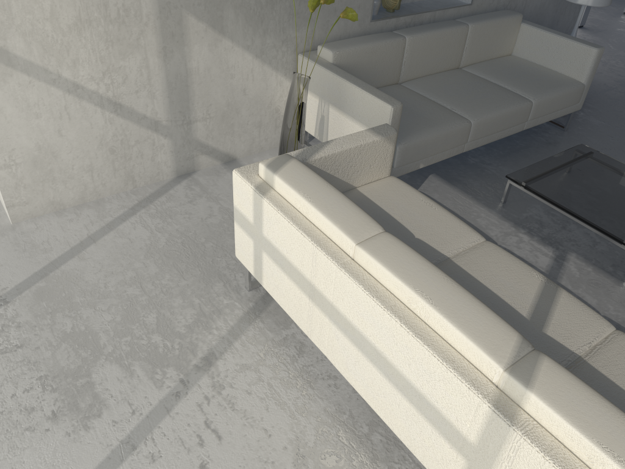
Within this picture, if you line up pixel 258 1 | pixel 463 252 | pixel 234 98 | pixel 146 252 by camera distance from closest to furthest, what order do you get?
pixel 463 252, pixel 146 252, pixel 258 1, pixel 234 98

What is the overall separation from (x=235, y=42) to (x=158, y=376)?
5.77ft

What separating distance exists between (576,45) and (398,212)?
2.23 meters

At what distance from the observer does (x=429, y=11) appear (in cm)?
356

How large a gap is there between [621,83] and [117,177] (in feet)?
13.9

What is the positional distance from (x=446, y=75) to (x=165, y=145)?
6.10 ft

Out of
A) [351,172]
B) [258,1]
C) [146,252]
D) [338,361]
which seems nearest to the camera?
[338,361]

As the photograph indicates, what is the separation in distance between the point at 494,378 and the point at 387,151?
4.30 ft

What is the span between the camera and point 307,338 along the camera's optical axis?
86.4 inches

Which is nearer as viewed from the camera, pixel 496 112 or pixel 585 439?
pixel 585 439

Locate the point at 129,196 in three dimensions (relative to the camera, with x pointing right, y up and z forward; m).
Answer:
(-0.98, 0.20, 2.90)

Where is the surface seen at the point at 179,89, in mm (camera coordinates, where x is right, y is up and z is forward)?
(-687, 751, 2803)

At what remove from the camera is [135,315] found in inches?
88.0

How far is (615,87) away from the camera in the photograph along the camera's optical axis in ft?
15.0

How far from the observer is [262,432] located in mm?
1851

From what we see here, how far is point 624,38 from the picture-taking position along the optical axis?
570 cm

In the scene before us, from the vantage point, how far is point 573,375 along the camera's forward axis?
4.25 feet

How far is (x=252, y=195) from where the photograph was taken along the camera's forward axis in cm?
198

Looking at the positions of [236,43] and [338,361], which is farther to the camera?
[236,43]

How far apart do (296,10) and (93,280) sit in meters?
1.77

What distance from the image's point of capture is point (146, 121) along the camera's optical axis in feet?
9.15

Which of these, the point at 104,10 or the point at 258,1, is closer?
the point at 104,10

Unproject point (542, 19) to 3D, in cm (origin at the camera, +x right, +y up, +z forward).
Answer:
(185, 173, 437)
